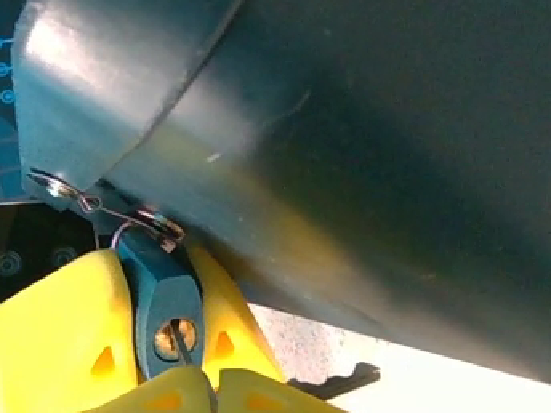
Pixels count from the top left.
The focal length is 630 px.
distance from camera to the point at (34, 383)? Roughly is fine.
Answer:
11 cm
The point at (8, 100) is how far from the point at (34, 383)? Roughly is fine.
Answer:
72 cm
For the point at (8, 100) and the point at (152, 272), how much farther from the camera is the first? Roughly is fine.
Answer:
64 cm
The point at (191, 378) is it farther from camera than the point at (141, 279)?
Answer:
no
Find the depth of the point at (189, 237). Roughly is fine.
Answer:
12 cm
